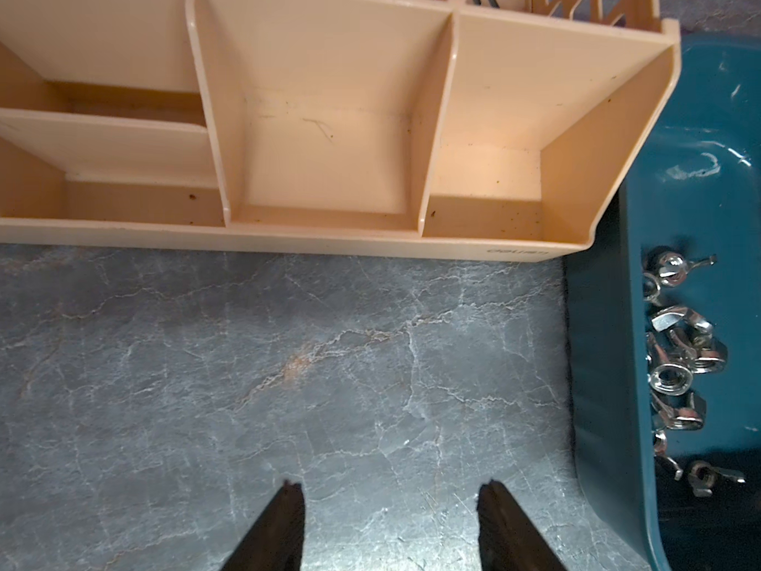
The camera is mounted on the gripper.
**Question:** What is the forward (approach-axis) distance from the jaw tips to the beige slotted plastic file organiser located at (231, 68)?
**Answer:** 4.1 in in the pointing direction.

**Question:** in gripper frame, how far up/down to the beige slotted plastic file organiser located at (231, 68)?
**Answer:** Move 3.7 in up.

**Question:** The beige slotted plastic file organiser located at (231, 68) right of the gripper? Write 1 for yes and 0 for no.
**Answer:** 0

